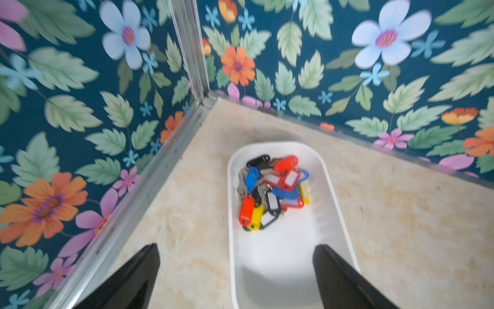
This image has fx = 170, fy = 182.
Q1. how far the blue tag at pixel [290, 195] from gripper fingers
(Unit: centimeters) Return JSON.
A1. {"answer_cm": 22.8}

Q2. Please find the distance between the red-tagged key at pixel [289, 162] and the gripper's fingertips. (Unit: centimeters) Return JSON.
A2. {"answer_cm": 24.2}

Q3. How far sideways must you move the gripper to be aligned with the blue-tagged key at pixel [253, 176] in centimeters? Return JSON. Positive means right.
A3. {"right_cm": 2.0}

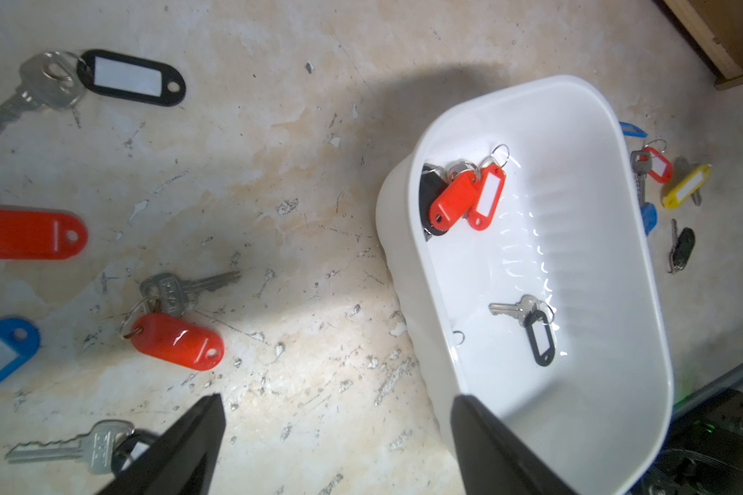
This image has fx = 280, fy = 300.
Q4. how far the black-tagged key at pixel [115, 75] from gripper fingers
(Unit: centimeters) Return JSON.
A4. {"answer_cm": 19.1}

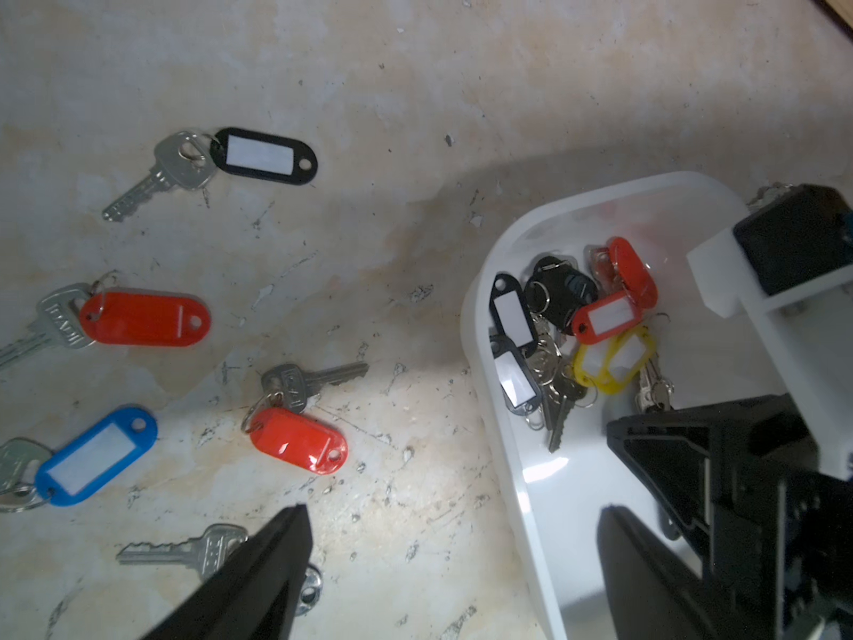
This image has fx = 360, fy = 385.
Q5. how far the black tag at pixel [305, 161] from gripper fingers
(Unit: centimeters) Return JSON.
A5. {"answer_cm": 17.9}

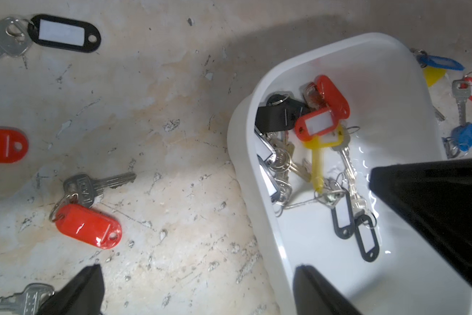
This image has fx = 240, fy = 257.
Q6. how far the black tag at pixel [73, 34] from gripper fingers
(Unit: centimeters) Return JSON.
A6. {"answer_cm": 18.2}

